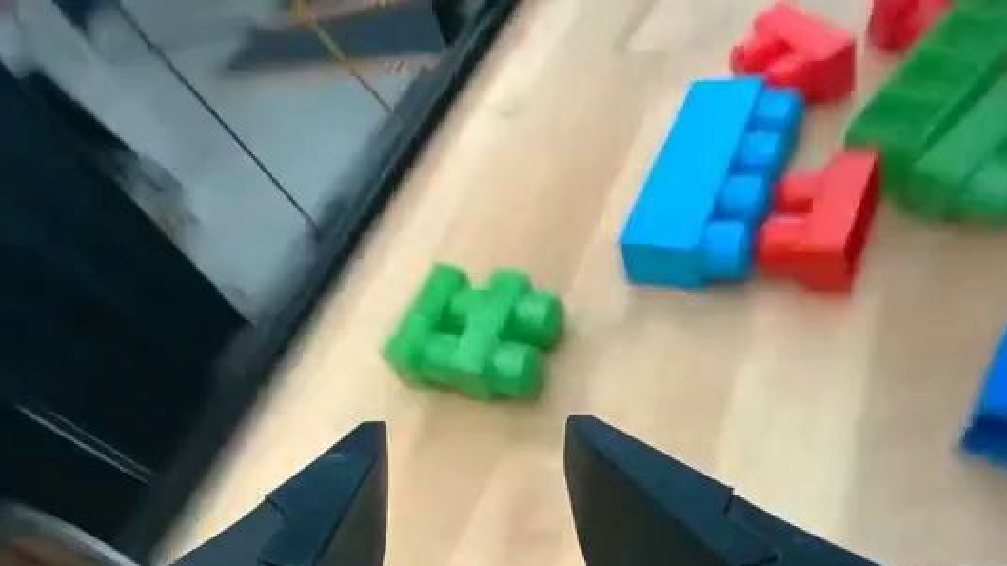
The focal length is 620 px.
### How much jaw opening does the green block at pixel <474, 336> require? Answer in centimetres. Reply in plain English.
A gripper closing on the green block at pixel <474, 336> needs an opening of about 7.9cm.

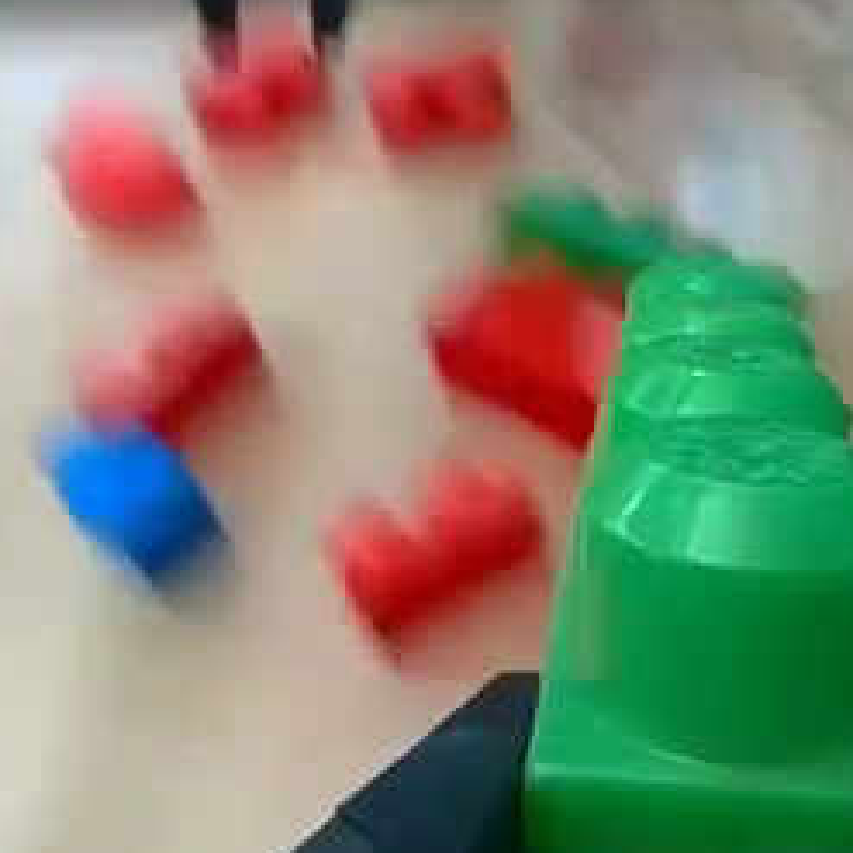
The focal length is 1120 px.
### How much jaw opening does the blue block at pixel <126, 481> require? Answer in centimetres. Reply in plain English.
A gripper closing on the blue block at pixel <126, 481> needs an opening of about 3.6cm.

